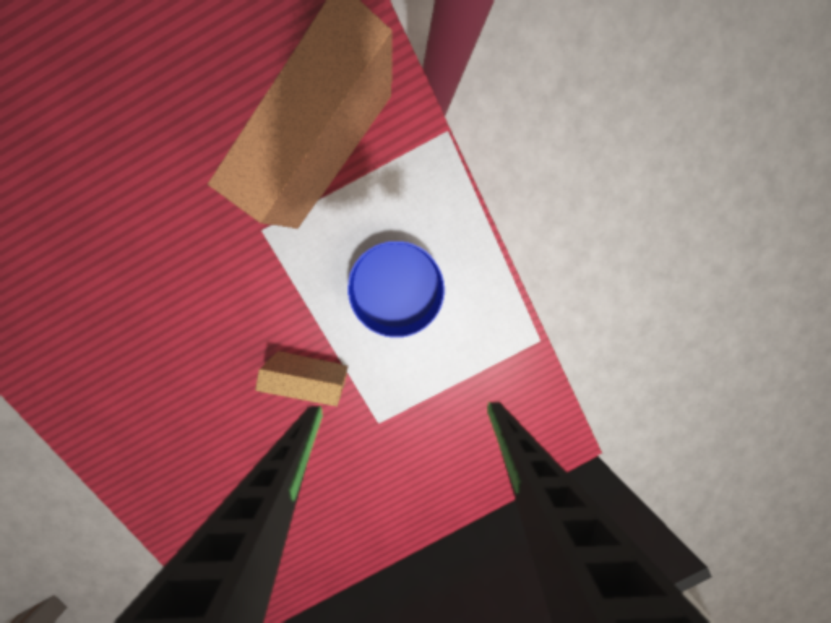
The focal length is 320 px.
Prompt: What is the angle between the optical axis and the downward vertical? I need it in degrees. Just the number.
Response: 12

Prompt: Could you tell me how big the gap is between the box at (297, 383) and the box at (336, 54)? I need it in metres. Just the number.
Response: 0.184

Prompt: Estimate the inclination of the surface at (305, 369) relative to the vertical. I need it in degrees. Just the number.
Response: 0

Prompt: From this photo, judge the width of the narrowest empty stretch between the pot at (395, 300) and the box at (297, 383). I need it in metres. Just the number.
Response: 0.080

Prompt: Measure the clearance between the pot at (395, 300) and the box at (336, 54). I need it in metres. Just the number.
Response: 0.094

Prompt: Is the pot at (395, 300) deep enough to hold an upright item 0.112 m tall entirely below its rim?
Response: no

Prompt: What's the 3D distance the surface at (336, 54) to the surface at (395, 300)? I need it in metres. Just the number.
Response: 0.293

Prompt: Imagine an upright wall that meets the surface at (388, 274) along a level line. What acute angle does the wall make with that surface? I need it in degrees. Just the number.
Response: 90

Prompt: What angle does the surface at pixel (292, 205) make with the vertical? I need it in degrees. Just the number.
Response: 0

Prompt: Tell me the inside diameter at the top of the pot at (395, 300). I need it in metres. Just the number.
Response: 0.126

